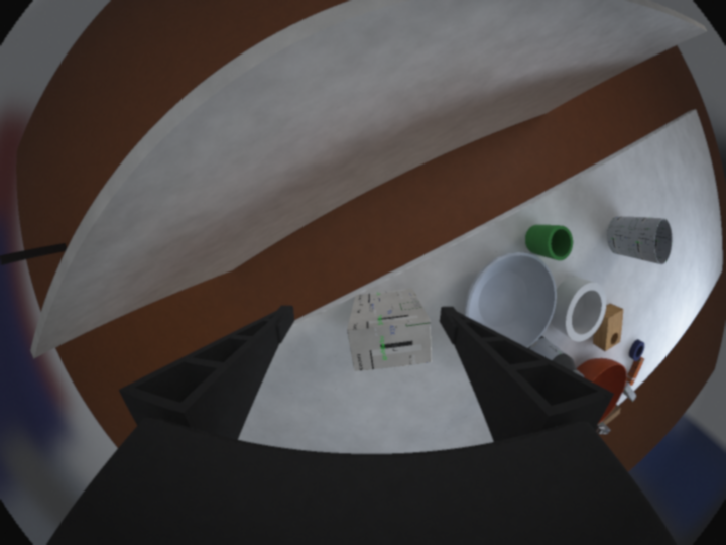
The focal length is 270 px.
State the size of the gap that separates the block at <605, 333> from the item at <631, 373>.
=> Roughly 7.1 inches.
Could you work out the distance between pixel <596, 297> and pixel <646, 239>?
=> Roughly 5.3 inches.
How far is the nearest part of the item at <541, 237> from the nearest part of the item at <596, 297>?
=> Roughly 2.7 inches.
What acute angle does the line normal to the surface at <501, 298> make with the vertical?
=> Roughly 0°.
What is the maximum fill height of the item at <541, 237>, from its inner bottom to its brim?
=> Roughly 2.1 inches.
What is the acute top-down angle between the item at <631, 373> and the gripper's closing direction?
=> Roughly 79°.
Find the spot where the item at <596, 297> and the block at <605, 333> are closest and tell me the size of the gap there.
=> Roughly 1.0 inches.
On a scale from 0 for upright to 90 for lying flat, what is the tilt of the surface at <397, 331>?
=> Roughly 90°.
